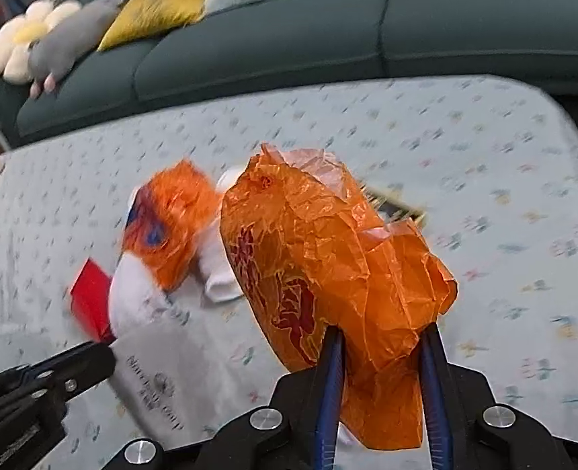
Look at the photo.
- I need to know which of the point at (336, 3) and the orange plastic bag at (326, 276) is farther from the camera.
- the point at (336, 3)
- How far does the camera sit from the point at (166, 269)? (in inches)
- around 14.4 in
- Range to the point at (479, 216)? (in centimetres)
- around 32.3 cm
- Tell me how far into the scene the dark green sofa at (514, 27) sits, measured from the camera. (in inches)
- around 27.4 in
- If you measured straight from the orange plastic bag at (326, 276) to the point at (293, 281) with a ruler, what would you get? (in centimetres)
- around 1.4 cm
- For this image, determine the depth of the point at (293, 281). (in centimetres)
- around 13.1 cm
